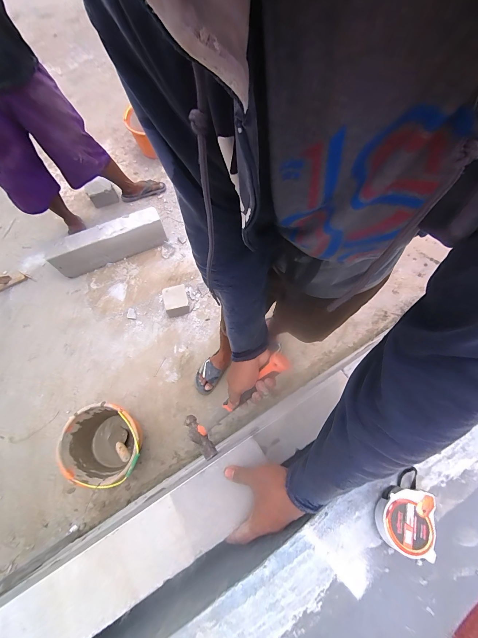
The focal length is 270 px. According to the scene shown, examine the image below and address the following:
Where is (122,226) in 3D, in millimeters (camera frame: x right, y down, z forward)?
(-627, -498, 1437)

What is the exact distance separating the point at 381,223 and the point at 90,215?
192.3 cm

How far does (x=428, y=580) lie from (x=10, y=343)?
6.064 ft

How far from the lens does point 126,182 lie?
170.8cm

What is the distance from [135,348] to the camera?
1417 millimetres

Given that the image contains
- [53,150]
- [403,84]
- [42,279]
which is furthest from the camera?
[42,279]

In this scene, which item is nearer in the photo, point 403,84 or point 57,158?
point 403,84

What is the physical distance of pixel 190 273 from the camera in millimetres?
1593

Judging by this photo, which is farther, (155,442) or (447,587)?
(155,442)

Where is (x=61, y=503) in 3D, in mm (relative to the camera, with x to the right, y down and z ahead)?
(-758, 788, 1139)

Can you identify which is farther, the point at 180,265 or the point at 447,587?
the point at 180,265

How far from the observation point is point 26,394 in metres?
1.324

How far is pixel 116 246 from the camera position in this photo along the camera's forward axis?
4.922 ft

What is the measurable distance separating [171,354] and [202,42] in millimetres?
1359

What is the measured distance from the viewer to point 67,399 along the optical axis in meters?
1.315

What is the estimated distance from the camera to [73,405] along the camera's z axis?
129.7 cm

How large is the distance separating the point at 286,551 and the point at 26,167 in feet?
5.488

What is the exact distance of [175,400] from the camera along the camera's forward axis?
131.6 cm

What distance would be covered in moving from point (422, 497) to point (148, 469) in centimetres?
114.6

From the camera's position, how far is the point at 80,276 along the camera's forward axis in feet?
5.169

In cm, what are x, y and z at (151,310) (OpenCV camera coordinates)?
(-48.6, -4.6, 148.0)

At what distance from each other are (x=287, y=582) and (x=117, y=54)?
1.951 ft

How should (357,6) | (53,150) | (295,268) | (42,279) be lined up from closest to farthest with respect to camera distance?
(357,6) → (295,268) → (53,150) → (42,279)
